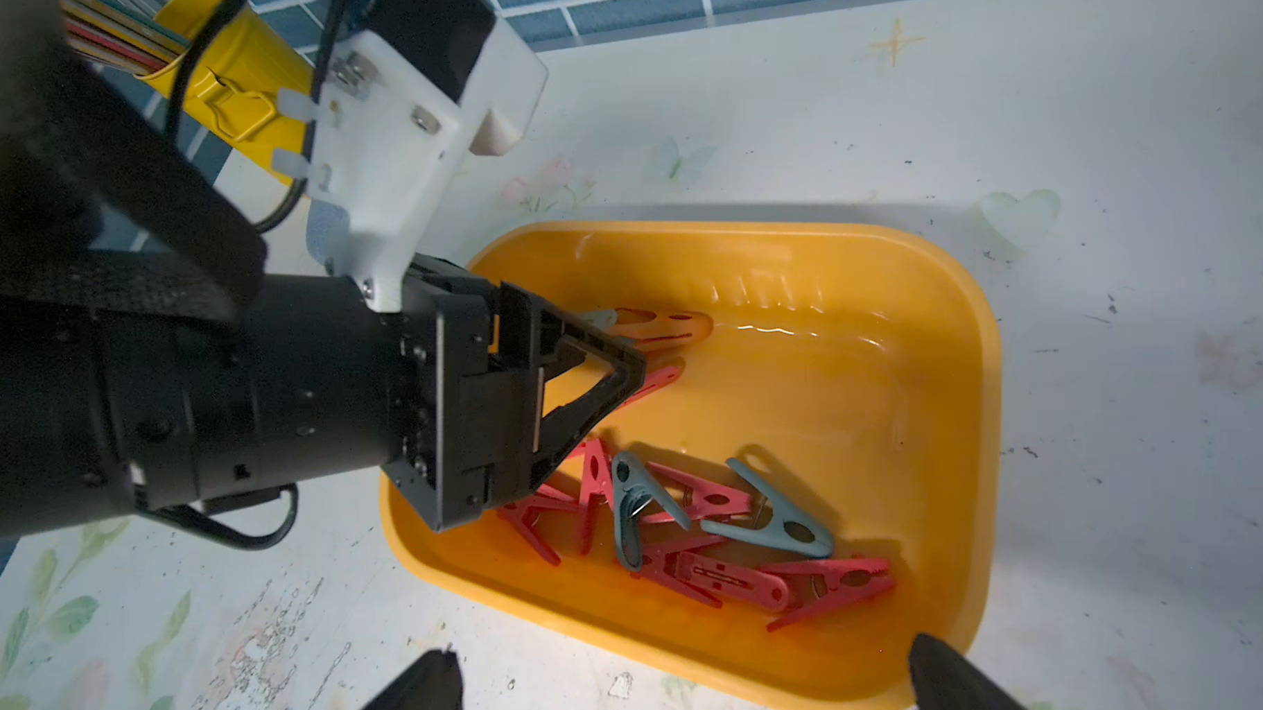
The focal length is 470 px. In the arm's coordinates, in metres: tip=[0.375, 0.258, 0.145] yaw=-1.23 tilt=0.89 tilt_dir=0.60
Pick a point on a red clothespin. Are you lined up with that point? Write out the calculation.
Red clothespin: at (742, 582)
Spot straight below the gripper: (752, 633)
Gap right in the image ≈ -0.006 m
Gap up in the image ≈ 0.018 m
Image right, in the arm's axes = (cos(yaw), sin(yaw)) = (cos(-1.23), sin(-1.23)) = (0.334, -0.942)
Image up, in the arm's axes = (-sin(yaw), cos(yaw)) = (0.942, 0.334)
Move = gap right × image right + gap up × image up = -0.006 × (0.334, -0.942) + 0.018 × (0.942, 0.334) = (0.015, 0.012) m
Goal = tip + move = (0.375, 0.258) + (0.015, 0.012) = (0.390, 0.270) m
Distance to move = √(0.015² + 0.012²) = 0.019 m
Lined up (within 0.02 m)? 0.019 < 0.02, so yes
